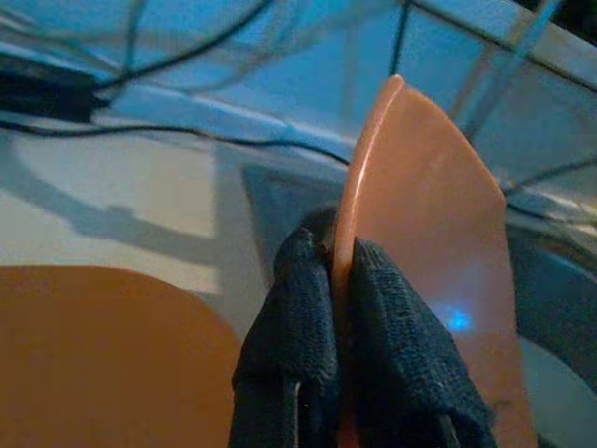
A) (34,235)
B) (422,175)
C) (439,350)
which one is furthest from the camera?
(34,235)

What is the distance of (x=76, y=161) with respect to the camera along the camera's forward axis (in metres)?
0.289

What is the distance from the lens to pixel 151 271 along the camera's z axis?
227 millimetres

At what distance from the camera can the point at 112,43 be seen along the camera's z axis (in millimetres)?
350

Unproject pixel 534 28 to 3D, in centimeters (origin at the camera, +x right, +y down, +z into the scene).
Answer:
(24.4, -20.8, 39.4)

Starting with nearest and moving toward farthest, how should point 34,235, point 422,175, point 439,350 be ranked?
point 439,350
point 422,175
point 34,235

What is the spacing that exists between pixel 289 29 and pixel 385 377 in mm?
394

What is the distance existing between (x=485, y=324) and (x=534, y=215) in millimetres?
509

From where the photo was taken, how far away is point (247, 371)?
0.204 feet

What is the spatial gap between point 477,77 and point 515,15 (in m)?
0.074

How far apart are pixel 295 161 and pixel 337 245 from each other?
36.6 centimetres

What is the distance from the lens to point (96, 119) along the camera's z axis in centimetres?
34.8

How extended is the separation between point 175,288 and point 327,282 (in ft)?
0.460

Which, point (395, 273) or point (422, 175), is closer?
point (395, 273)

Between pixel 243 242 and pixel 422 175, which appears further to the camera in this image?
pixel 243 242

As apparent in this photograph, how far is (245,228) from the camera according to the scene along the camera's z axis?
0.986 ft

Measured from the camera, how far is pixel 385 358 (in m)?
0.061

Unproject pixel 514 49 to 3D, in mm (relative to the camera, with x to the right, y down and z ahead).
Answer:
(252, -210, 443)

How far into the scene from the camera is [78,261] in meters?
0.213

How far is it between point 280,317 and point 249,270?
198 millimetres

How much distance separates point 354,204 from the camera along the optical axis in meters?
0.086

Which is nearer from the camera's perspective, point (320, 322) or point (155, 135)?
point (320, 322)

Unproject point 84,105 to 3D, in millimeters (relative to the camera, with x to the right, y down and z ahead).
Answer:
(-195, -107, 333)
